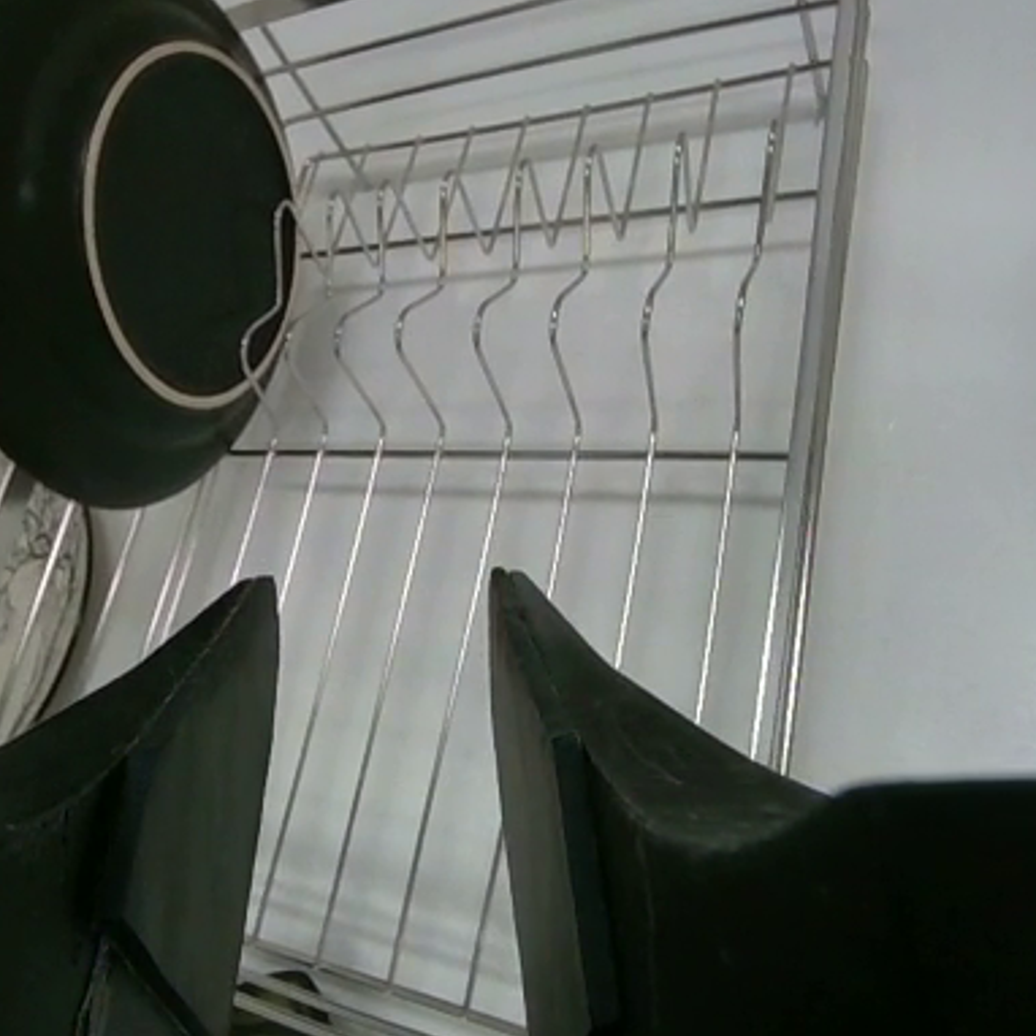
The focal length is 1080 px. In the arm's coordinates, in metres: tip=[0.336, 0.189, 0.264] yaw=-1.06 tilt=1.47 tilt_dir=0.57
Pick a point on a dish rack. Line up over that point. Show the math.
Dish rack: pixel (573, 136)
Where the gripper would land: (793, 892)
Error right in the image: about -0.032 m
Error up in the image: about 0.334 m
Image right, in the arm's axes = (cos(yaw), sin(yaw)) = (cos(-1.06), sin(-1.06)) = (0.489, -0.872)
Image up, in the arm's axes = (-sin(yaw), cos(yaw)) = (0.872, 0.489)
Move = error right * image right + error up * image up = -0.032 * (0.489, -0.872) + 0.334 * (0.872, 0.489) = (0.276, 0.191) m
New position = tip + move = (0.336, 0.189) + (0.276, 0.191) = (0.612, 0.380) m
Length of the move = sqrt(0.276^2 + 0.191^2) = 0.336 m
Lined up before moving (within 0.02 m)? 0.336 >= 0.02, so no
